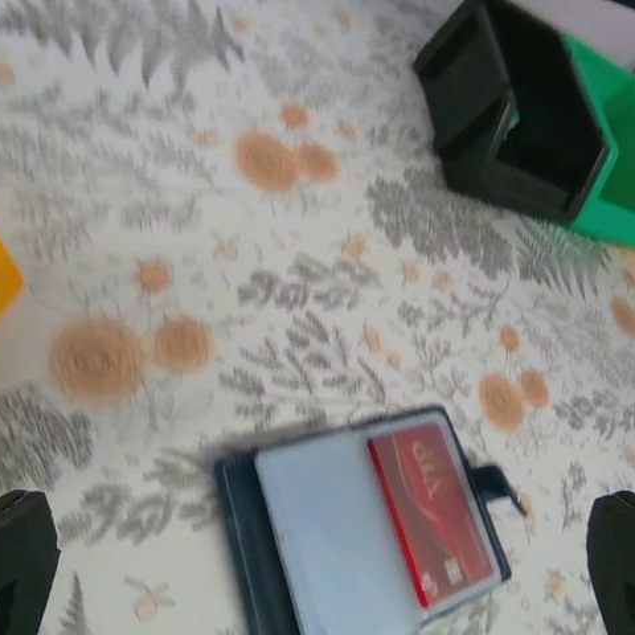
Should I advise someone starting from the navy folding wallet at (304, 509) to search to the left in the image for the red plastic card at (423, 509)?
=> no
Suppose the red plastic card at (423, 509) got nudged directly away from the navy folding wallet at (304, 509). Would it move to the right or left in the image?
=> right
